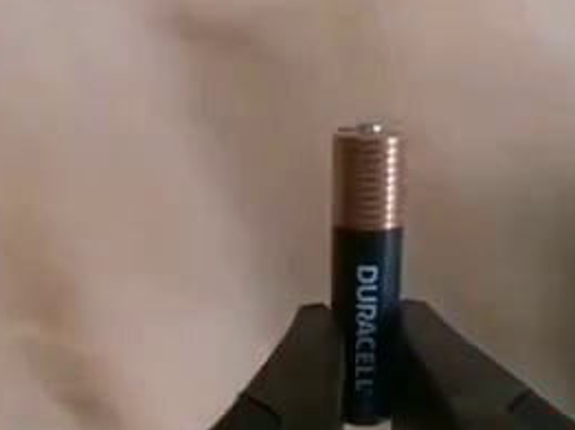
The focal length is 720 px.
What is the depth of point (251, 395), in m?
0.074
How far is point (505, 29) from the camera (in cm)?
18.1
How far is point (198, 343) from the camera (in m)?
0.179
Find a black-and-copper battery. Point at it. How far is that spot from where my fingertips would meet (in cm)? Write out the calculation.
Where the fingertips would meet: at (371, 337), depth ≈ 10.9 cm
Black-and-copper battery: at (365, 301), depth ≈ 9.7 cm
Ahead = object depth − fingertip depth = 9.7 − 10.9 = -1.2 cm
Right of the fingertips ≈ -0.2 cm
Down from the fingertips ≈ -0.7 cm
Straight-line distance = √(ahead² + right² + down²) = √((-1.2)² + (-0.2)² + (-0.7)²) = 1.4 cm
